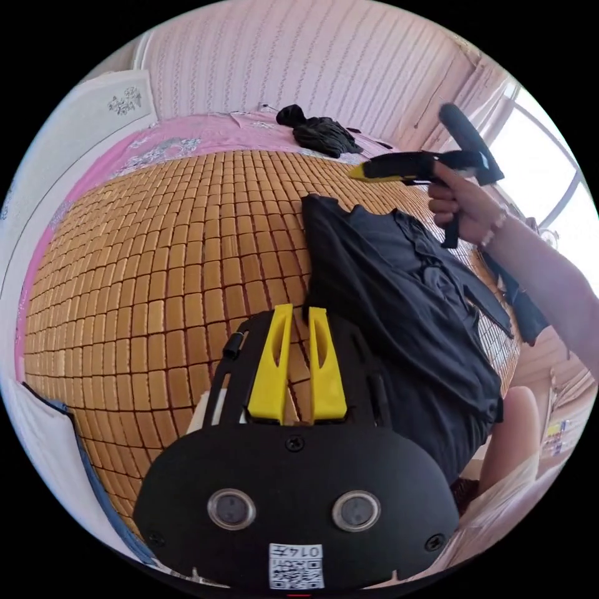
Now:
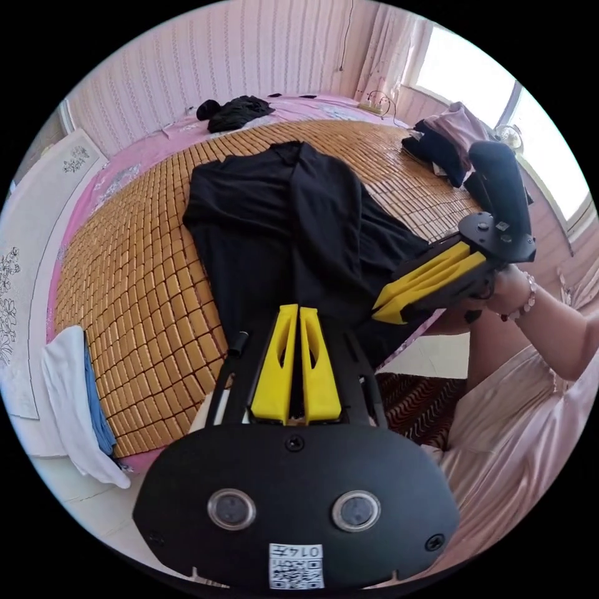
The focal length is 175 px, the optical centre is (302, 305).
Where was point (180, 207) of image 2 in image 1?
[300, 250]
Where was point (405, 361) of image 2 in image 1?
hidden
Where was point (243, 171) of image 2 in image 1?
[382, 238]
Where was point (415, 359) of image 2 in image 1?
hidden
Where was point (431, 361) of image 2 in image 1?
hidden
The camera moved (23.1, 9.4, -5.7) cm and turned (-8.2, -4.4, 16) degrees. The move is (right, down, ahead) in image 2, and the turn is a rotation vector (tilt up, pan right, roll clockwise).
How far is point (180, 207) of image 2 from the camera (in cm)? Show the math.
Match in image 1: (300, 250)
Lens distortion: too large to triangulate
Depth by eye ≈ 26.5 cm
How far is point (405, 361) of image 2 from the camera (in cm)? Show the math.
Match in image 1: hidden, so can't triangulate
Depth by eye ≈ 66.9 cm
